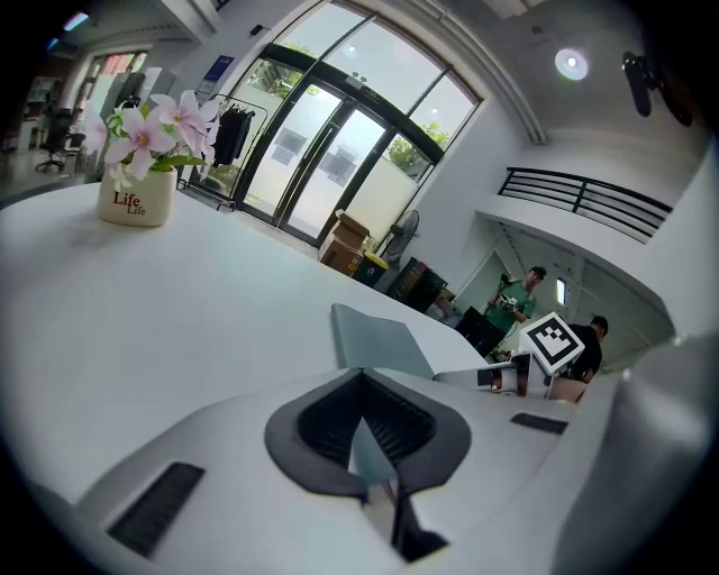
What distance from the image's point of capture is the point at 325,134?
79.06 inches

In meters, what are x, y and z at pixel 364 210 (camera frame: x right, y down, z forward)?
(0.078, -1.297, 2.723)

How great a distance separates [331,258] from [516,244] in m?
4.15

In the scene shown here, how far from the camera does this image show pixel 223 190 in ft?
6.76

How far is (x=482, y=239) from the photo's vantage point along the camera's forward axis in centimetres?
312.7

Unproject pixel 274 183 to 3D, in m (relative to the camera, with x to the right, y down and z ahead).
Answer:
(-1.317, -1.606, 2.232)

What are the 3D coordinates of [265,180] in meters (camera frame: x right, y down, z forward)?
(-1.454, -1.656, 2.176)

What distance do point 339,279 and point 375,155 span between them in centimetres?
281.6

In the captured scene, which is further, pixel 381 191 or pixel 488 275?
pixel 488 275

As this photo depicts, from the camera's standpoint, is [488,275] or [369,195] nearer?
[369,195]

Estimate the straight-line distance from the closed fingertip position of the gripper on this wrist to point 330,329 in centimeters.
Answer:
13.2

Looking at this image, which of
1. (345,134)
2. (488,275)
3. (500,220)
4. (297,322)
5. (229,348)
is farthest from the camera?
(488,275)

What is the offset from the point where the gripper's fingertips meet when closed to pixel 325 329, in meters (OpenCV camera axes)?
(-0.055, 0.004, 0.115)

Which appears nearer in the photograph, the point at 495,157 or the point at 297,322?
the point at 297,322

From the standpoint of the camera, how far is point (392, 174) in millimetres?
2502

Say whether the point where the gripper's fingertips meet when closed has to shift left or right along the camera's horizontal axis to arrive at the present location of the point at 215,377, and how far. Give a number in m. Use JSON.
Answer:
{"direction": "left", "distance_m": 0.117}

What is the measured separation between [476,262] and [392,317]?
157.71 inches

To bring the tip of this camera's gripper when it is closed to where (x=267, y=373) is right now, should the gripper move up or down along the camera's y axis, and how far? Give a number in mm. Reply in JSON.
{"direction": "down", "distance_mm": 21}

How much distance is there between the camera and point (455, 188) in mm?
2497

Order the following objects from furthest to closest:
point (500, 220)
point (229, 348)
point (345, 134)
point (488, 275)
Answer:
point (488, 275)
point (500, 220)
point (345, 134)
point (229, 348)

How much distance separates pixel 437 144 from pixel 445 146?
0.21 metres

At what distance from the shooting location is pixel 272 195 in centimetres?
231.9

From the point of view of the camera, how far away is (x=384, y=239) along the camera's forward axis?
3.02m

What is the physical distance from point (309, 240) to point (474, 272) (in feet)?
11.97

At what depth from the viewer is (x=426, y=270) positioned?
2.39 metres

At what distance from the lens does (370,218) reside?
9.206ft

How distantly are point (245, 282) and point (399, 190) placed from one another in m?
3.08
